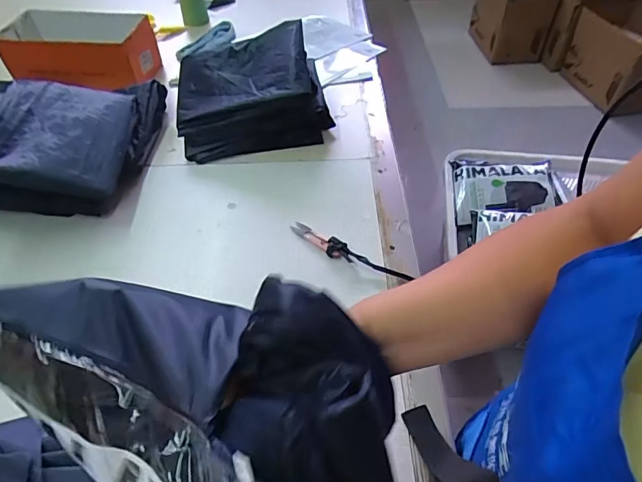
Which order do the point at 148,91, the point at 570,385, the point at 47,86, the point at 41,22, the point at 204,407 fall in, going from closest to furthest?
the point at 570,385
the point at 204,407
the point at 47,86
the point at 148,91
the point at 41,22

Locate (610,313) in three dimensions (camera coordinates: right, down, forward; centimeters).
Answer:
(13.8, 3.5, 21.1)

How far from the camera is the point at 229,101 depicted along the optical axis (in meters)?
0.82

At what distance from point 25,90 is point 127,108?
159mm

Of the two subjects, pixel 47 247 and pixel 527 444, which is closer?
pixel 527 444

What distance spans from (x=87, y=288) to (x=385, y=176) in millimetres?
596

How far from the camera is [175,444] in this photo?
9.94 inches

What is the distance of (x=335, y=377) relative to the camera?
0.795ft

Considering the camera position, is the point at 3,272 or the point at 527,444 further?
the point at 3,272

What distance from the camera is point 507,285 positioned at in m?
0.33

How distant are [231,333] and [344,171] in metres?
0.55

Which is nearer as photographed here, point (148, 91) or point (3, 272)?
point (3, 272)

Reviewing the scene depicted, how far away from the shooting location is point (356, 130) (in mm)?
886

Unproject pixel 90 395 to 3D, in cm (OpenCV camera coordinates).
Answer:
(-14.7, 9.9, 28.2)

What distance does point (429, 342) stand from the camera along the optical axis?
320 millimetres

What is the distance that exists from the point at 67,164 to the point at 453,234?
109.0cm

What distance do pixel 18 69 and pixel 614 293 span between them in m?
1.19

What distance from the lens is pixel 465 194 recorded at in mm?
1478

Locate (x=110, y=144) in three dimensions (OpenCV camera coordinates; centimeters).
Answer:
(-34.6, -15.8, 72.6)

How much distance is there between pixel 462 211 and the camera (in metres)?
1.48

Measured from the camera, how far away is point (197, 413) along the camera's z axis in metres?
0.25

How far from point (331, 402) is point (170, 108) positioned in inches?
34.72

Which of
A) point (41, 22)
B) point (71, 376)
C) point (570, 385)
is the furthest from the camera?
point (41, 22)
